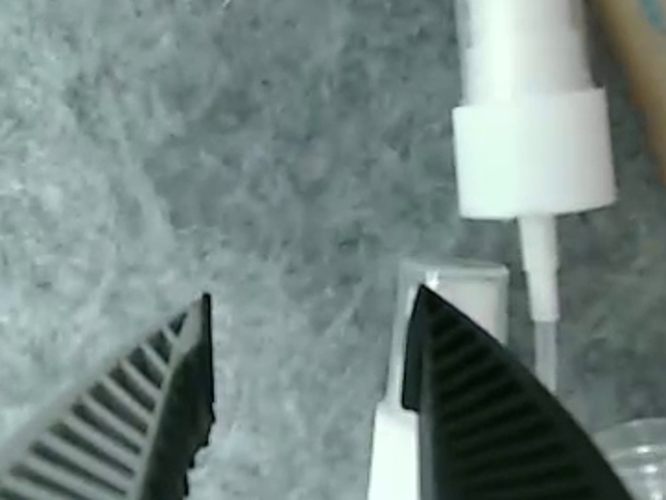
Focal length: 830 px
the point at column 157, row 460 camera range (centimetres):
10
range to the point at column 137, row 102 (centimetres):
14
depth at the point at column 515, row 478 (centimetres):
9
